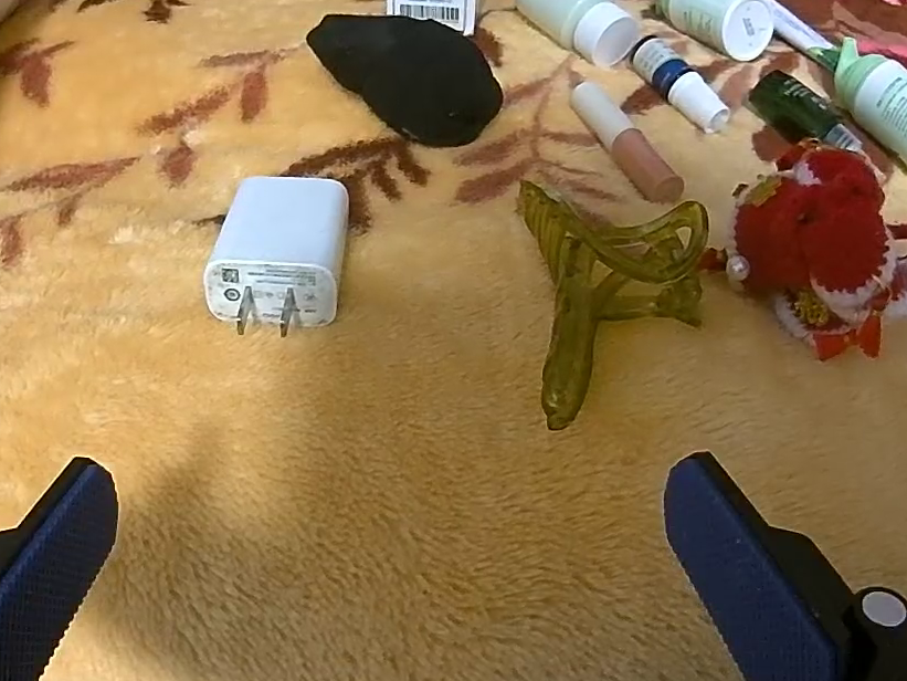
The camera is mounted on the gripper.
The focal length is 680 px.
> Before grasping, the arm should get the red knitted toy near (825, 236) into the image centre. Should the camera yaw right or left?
right
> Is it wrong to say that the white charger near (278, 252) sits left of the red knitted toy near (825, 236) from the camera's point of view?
no
